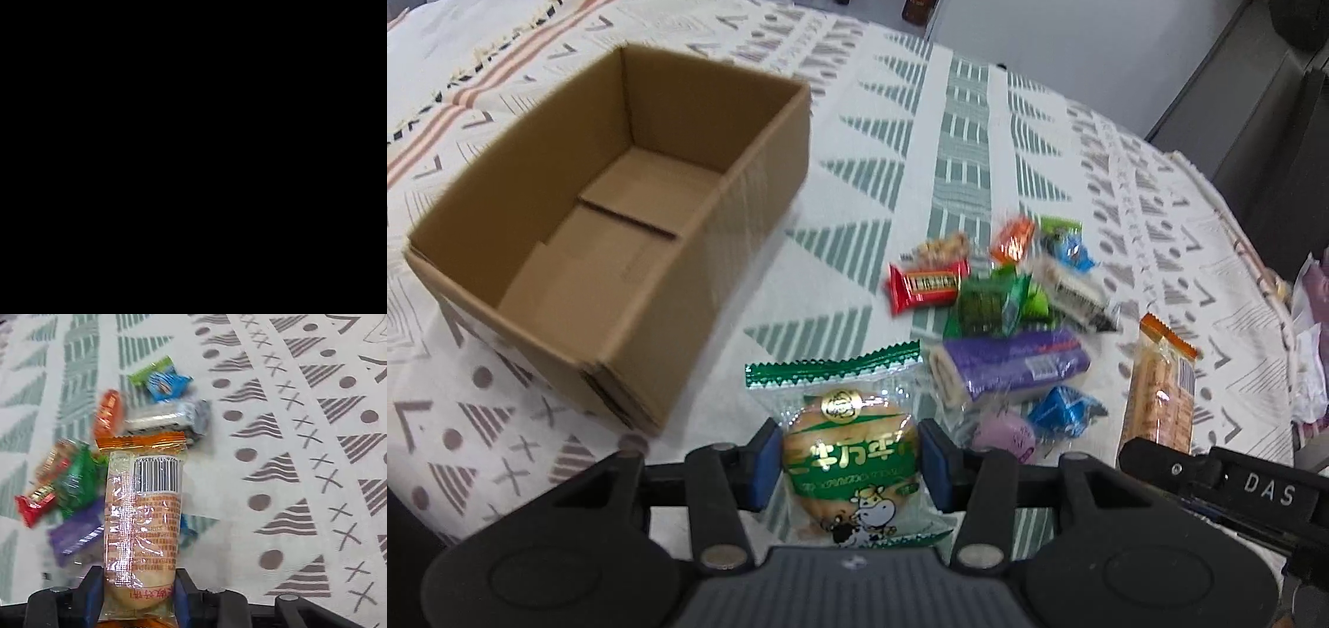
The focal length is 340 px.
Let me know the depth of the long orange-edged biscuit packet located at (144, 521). The camera is 13.7 centimetres from the long orange-edged biscuit packet located at (144, 521).
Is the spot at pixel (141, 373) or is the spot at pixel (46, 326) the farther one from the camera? Farther: the spot at pixel (46, 326)
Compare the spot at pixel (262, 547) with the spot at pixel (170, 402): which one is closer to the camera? The spot at pixel (262, 547).
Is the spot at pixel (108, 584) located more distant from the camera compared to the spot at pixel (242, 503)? nope
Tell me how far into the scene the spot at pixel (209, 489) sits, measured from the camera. Roughly 27.2 centimetres.
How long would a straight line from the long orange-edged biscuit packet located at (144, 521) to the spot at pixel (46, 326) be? Around 50.9 centimetres, point to point.
